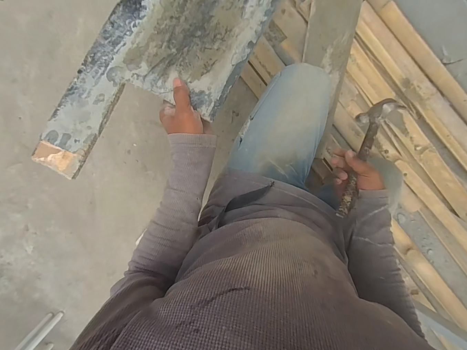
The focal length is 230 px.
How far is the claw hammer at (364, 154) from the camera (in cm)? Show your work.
Edges: (397, 101), (337, 213)
True size parallel to the image plane ≈ 26.9 cm
Size in pixels = √((397 - 337)² + (213 - 101)²) = 127 px
Distance from the camera = focal length · true size / size in pixels = 230 · 26.9 / 127 = 48.7 cm
